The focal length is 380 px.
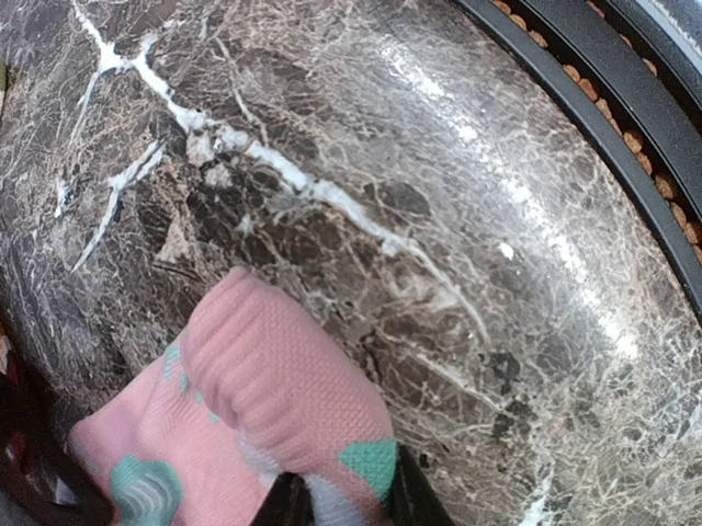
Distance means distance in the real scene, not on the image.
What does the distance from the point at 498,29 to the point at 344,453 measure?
126 millimetres

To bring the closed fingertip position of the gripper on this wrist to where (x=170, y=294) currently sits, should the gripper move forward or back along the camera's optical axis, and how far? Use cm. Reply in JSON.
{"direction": "forward", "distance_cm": 3.1}

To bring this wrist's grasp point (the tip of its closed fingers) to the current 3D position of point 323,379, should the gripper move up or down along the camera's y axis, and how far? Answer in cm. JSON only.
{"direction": "up", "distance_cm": 3.0}

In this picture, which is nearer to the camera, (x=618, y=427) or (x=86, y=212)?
(x=618, y=427)

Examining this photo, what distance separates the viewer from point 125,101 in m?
0.13

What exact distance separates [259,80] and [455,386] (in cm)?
11.5

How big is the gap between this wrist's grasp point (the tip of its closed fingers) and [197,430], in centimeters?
4.8

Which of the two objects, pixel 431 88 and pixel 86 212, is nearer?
pixel 431 88

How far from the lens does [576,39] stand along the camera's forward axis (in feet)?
0.29

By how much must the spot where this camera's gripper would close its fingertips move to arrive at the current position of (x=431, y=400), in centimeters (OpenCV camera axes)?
(2.4, -1.4, 1.0)

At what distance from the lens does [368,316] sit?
0.11 meters

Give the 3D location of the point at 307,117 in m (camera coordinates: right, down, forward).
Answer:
(-0.011, -0.046, 0.111)

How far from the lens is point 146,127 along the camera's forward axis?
127mm

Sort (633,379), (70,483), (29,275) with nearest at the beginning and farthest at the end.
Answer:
(633,379), (70,483), (29,275)

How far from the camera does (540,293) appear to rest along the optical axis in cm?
9.5

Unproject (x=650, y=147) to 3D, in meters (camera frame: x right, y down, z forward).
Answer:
(0.097, -0.037, 0.086)

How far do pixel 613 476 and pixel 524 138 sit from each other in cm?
11.2

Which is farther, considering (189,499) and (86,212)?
(86,212)

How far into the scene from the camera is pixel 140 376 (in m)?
0.12

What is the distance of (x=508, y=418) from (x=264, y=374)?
0.234 ft

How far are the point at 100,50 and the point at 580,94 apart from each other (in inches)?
7.99

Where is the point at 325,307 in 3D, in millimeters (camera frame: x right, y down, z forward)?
(-5, 13, 110)

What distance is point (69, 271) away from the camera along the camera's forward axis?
139 millimetres

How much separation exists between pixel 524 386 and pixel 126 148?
0.541ft

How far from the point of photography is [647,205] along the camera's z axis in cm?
8.6

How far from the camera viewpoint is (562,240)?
93mm

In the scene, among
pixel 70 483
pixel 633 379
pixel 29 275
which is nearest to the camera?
pixel 633 379
